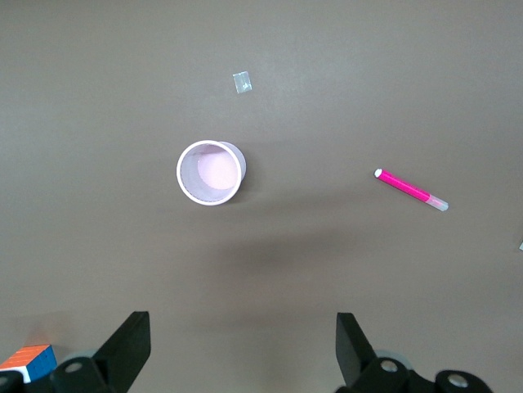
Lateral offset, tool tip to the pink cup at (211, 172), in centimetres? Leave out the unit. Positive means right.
-7.8
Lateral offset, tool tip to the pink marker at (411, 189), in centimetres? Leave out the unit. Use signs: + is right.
24.9
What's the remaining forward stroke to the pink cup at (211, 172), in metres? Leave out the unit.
0.369
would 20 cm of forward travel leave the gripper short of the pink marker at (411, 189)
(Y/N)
Y.
